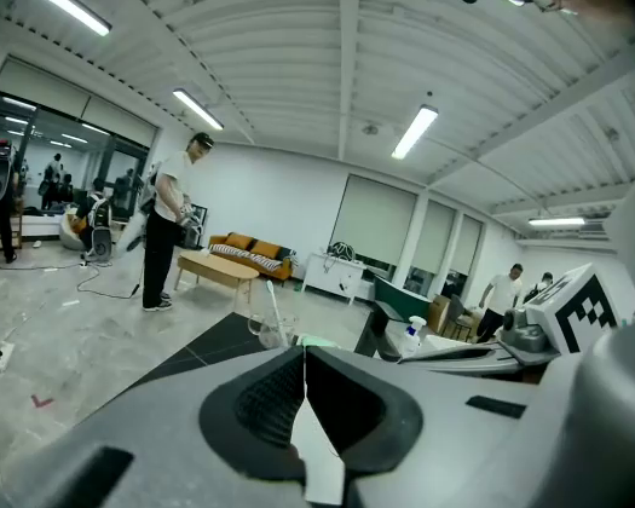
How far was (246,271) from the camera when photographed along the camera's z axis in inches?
77.52

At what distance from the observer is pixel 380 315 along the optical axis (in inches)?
16.27

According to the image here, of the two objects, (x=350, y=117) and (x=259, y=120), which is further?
(x=259, y=120)

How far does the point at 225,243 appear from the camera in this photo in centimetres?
347.8

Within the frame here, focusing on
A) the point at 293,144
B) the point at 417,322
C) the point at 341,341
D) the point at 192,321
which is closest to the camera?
the point at 417,322

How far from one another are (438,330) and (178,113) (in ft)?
22.571

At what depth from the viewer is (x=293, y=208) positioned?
3800 millimetres

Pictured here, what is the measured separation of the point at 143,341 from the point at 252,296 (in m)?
1.516

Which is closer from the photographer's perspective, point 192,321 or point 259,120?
point 192,321

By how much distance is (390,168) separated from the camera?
342.2 cm

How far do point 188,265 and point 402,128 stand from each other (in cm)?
326.3

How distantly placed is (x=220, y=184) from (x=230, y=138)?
1.113 m

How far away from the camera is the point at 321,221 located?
3.816 m

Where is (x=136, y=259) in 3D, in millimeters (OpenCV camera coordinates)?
(-2829, 71, 2093)

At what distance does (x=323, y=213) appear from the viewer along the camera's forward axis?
3.805 m

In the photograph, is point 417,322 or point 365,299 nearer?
point 417,322

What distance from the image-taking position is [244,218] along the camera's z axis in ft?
12.544

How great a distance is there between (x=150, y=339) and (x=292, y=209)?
332.2 cm

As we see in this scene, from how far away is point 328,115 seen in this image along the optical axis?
2410mm

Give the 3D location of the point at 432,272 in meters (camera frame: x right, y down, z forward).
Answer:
(2.639, 0.417, 3.863)

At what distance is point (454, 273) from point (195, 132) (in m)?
7.243

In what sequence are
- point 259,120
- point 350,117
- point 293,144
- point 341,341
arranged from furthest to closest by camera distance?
point 293,144
point 259,120
point 350,117
point 341,341

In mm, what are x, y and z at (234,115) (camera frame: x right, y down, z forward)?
(-1379, -2396, 2512)
